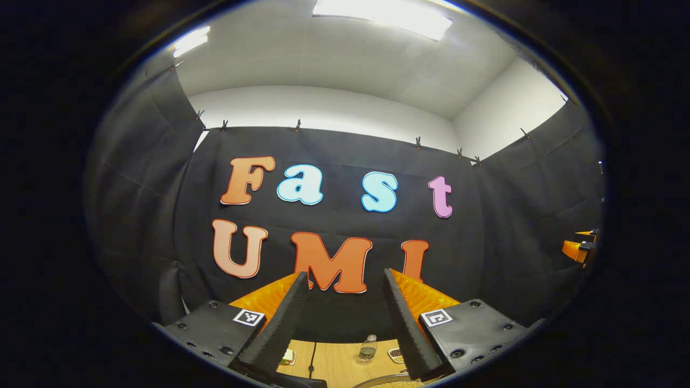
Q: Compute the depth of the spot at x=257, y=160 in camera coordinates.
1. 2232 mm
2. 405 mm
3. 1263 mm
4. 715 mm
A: 4
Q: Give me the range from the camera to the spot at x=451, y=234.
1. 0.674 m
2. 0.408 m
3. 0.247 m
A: 1
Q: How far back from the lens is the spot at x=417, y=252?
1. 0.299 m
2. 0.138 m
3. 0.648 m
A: 3
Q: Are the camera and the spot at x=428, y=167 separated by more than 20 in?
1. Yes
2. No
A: 1
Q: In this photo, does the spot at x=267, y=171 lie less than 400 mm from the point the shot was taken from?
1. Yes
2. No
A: 2
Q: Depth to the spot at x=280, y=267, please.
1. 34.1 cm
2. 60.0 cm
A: 2
